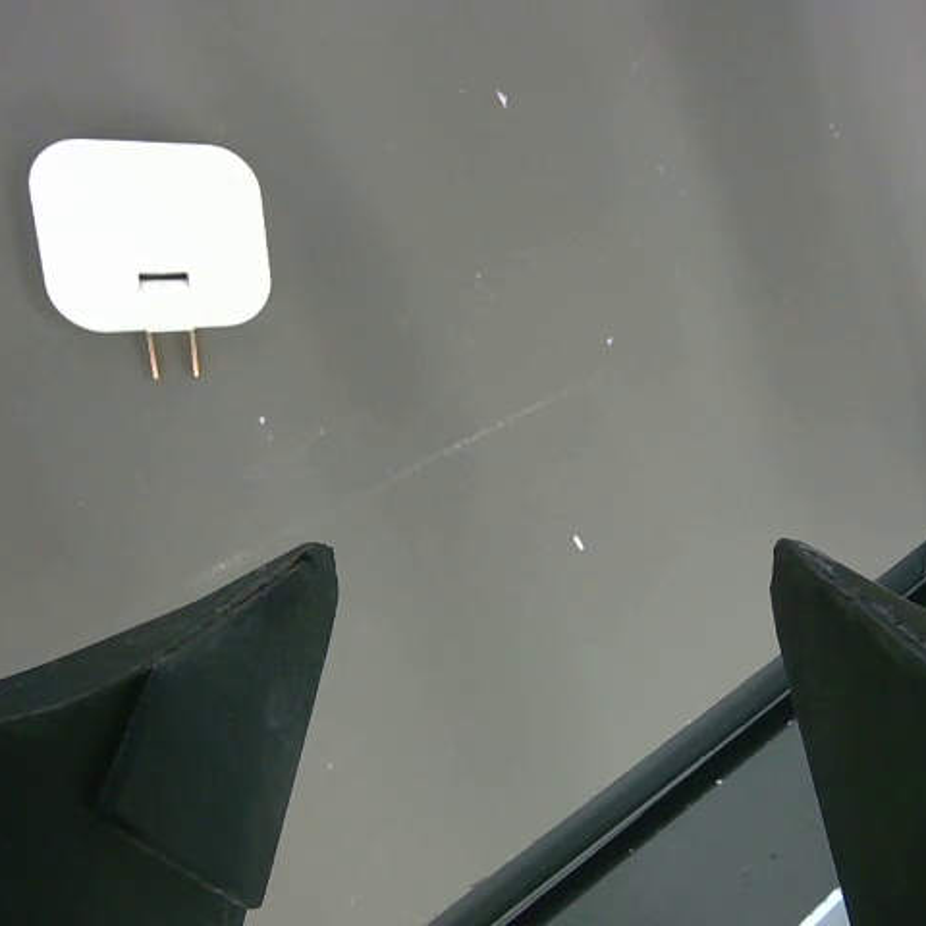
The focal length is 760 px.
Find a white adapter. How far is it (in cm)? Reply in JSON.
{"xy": [147, 226], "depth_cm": 23.3}
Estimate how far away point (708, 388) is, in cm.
36.0
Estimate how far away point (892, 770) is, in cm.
9.4
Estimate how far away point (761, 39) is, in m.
0.350
